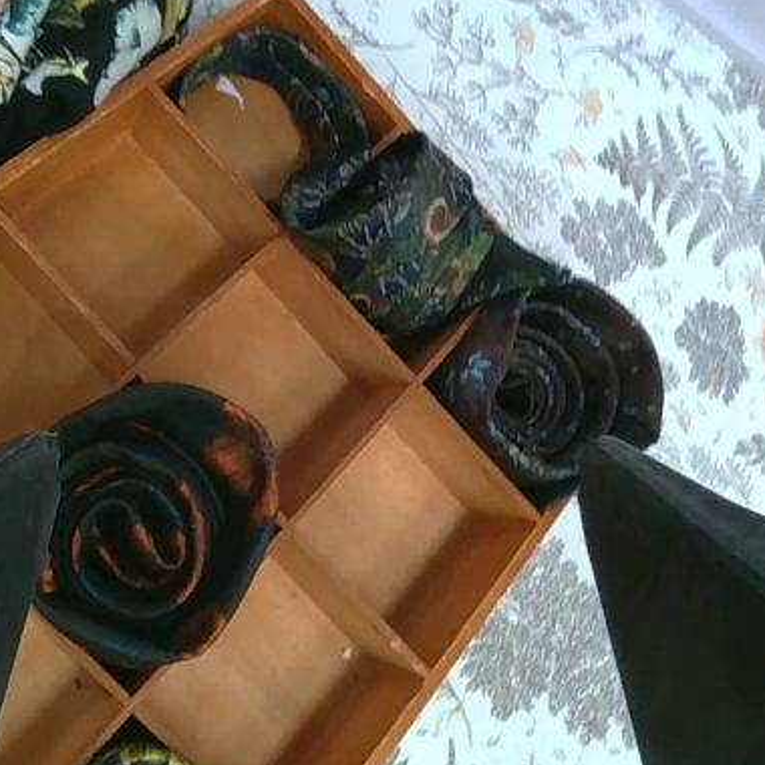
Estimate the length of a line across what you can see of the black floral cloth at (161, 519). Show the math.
True size ≈ 9.2 cm
Endpoints: (144, 667), (178, 385)
Size in pixels = sqrt((178 - 144)^2 + (667 - 385)^2) = 284 px
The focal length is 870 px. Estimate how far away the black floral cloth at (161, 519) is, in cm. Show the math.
Distance = focal length * true size / size in pixels = 870 * 9.2 / 284 = 28.2 cm
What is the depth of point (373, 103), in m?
0.394
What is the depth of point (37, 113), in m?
0.319
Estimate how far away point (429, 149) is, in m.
0.351
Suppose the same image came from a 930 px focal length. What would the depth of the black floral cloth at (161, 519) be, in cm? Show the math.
Distance = focal length * true size / size in pixels = 930 * 9.2 / 284 = 30.1 cm
